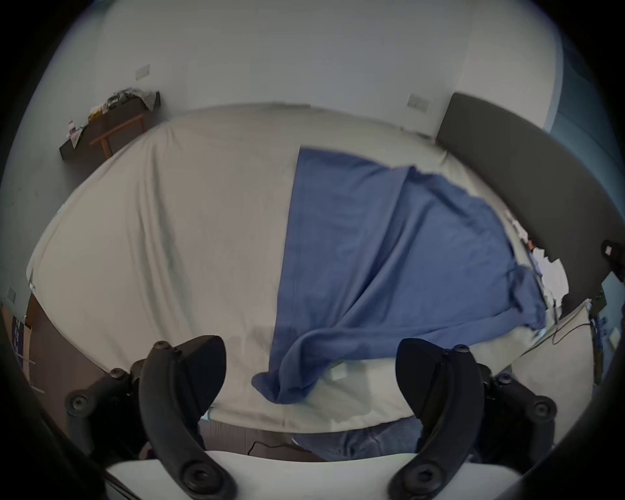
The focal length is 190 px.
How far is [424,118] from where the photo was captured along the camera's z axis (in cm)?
102.3

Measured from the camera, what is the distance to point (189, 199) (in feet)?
0.743

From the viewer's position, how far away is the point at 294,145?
1.161 ft

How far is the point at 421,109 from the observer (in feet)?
3.191

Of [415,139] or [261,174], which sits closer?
[261,174]

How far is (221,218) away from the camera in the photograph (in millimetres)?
214

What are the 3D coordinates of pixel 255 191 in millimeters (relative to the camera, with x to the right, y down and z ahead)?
(-82, -85, 248)

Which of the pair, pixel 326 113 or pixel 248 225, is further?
pixel 326 113

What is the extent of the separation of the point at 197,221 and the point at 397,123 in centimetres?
98.3

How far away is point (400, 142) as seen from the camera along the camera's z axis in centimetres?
49.4

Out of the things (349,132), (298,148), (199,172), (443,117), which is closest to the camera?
(199,172)

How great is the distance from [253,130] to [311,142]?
0.166m

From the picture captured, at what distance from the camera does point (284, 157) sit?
31.5cm

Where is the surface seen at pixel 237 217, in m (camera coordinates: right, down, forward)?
(-0.095, -0.041, 0.218)

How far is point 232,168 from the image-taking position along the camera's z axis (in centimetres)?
27.9

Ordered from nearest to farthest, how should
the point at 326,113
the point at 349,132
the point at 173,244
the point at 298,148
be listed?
the point at 173,244 → the point at 298,148 → the point at 349,132 → the point at 326,113

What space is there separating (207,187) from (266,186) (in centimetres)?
9.4

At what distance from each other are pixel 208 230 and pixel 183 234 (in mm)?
35

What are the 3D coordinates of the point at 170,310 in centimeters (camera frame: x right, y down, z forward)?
(-15.5, 6.4, 15.6)

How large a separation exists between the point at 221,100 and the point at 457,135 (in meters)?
1.524

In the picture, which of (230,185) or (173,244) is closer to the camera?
(173,244)

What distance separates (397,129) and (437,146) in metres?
0.188

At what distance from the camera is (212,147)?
32.7 cm
